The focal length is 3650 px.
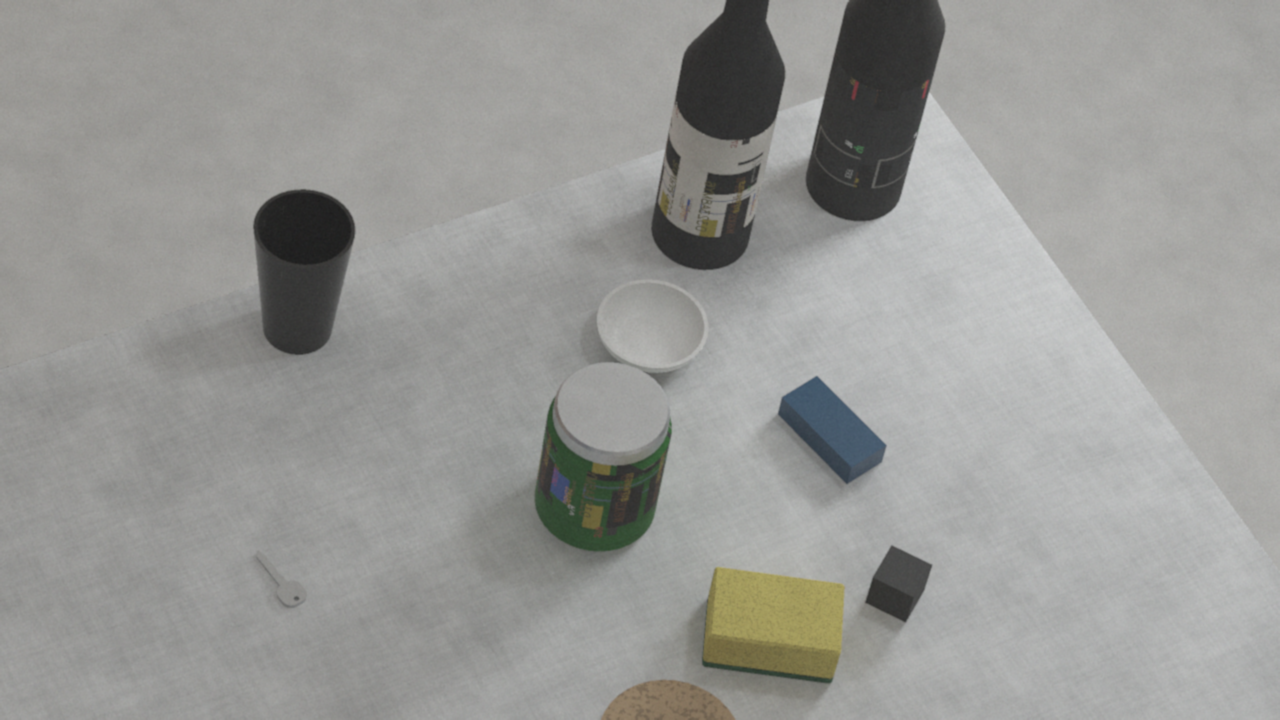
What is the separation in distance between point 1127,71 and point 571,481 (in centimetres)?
148.1

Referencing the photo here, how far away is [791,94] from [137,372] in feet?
4.18

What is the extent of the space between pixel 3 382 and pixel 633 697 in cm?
51.3

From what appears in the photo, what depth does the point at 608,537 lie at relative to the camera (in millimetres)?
2575

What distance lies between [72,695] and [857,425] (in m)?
0.60

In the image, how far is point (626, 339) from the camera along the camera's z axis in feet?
8.89

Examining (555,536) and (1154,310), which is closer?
(555,536)

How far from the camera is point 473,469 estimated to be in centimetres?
262.6

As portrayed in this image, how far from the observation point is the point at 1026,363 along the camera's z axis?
9.009 ft

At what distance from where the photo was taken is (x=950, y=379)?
8.950 feet

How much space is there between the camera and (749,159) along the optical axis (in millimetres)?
2671

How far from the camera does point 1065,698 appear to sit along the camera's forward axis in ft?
8.42

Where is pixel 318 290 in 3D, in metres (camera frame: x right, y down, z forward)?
(-0.229, -0.050, 2.602)

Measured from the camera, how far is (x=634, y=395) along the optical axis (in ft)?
8.31

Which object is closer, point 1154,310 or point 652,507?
point 652,507

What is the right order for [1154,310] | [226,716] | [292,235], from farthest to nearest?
[1154,310], [292,235], [226,716]

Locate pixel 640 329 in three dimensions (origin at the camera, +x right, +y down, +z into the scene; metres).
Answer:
(0.000, -0.023, 2.717)
